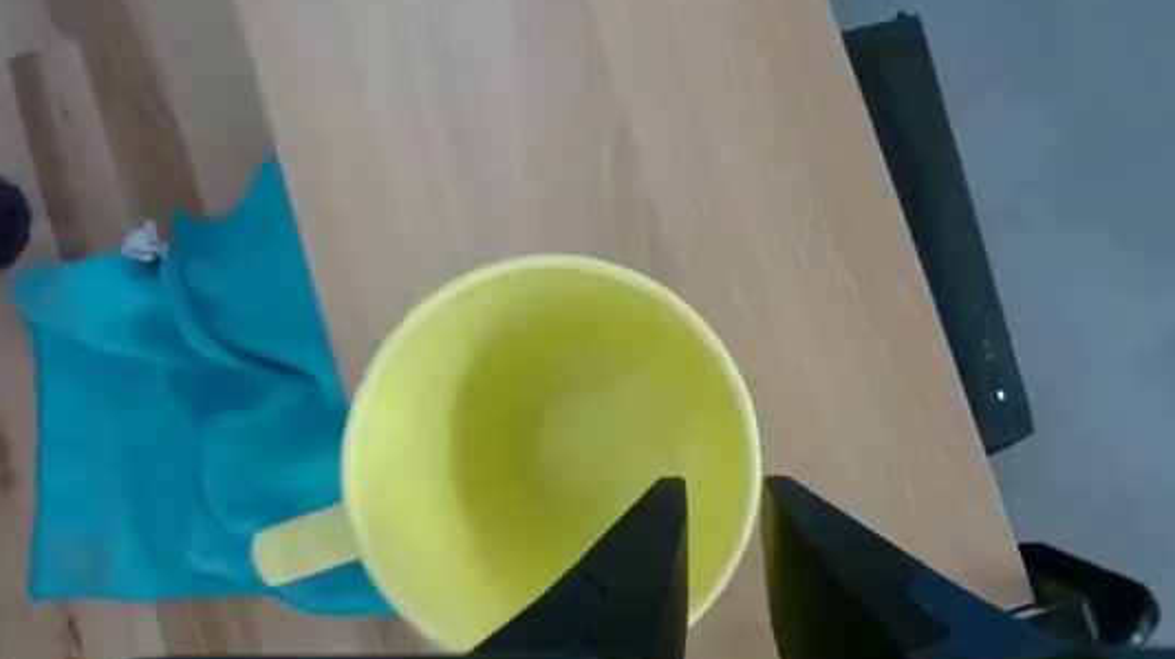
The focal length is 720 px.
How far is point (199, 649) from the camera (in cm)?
38.6
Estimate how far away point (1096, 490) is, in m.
1.114
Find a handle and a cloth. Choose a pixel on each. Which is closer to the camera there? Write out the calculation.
Handle: at (305, 545), depth ≈ 16.0 cm
Cloth: at (192, 402), depth ≈ 37.4 cm
Comparison: 16.0 < 37.4
Answer: handle
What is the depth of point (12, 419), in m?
0.395
